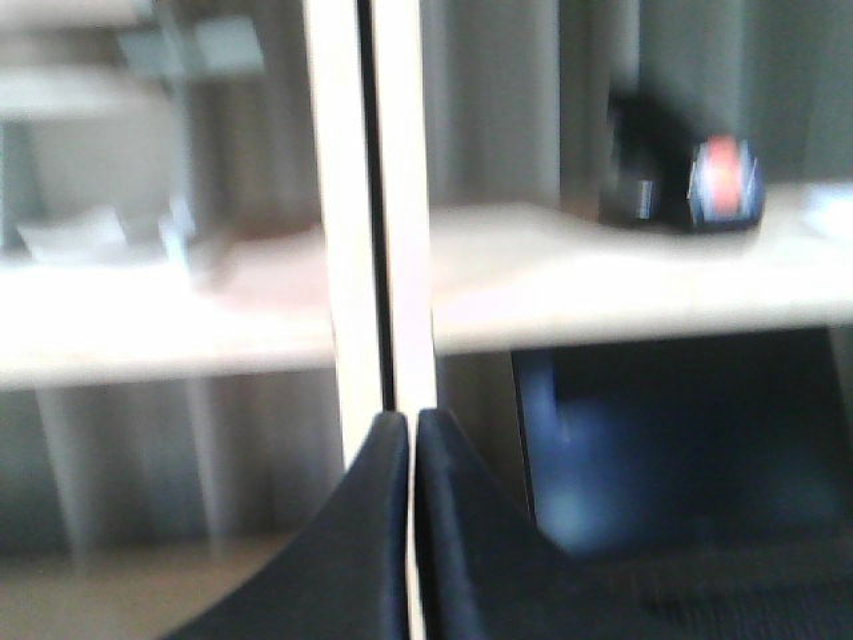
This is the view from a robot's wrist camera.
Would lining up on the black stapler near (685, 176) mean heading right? Yes
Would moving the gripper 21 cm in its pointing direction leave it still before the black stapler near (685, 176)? Yes
